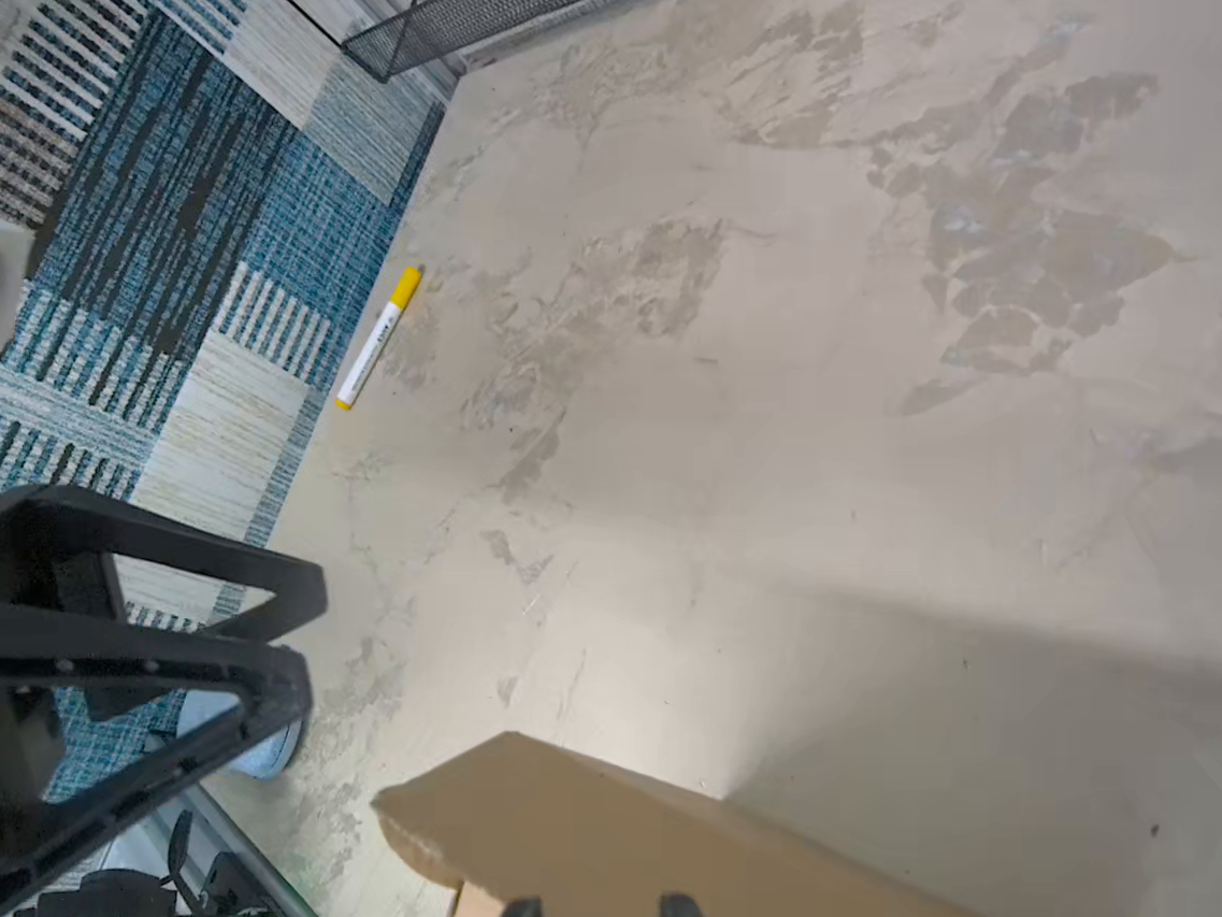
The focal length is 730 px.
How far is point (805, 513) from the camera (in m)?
0.365
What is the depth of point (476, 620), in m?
0.486
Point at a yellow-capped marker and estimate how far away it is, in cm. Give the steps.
Location: (411, 278)
Edge pixels: (340, 406), (416, 268)
Size in the image = √((416 − 340)² + (406 − 268)²) = 158 px
Real size ≈ 14.1 cm
Distance = focal length × real size / size in the image = 730 × 14.1 / 158 = 65.1 cm
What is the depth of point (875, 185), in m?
0.403
